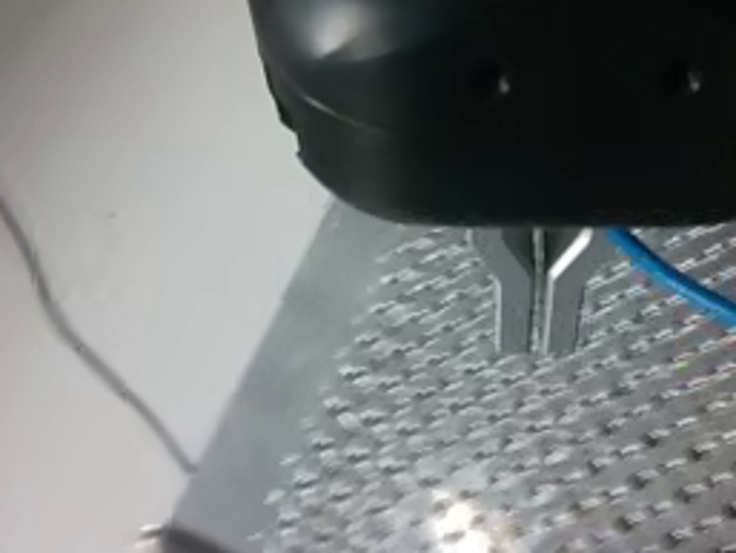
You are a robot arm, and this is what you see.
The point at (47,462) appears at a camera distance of 48.6 centimetres.
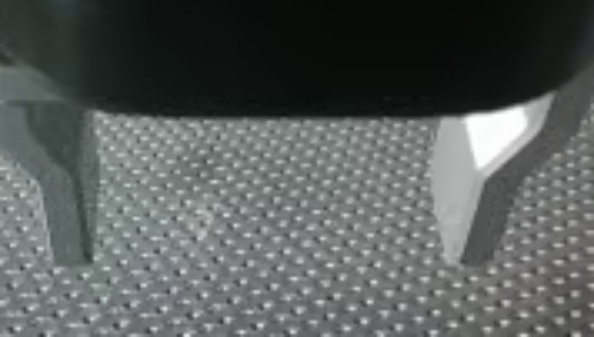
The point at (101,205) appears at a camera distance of 71.1 centimetres.
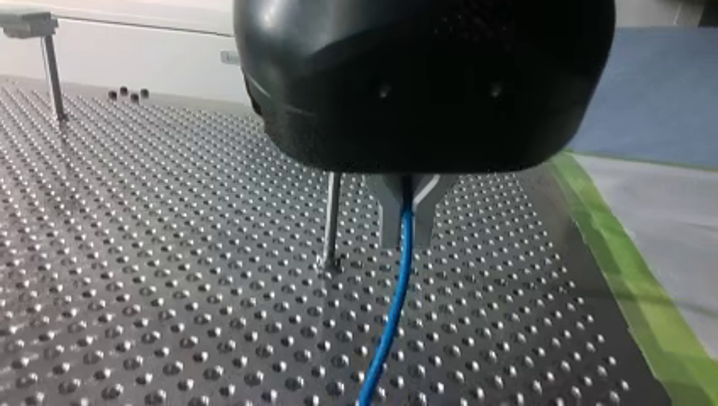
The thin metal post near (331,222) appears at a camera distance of 34.1 centimetres.
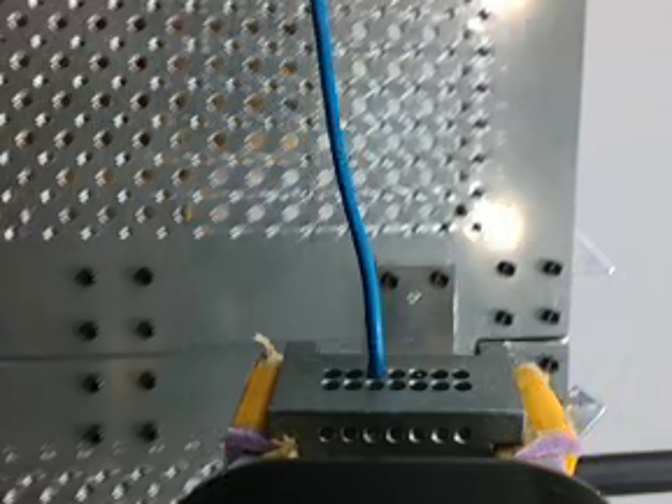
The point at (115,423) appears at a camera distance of 41.1 centimetres.
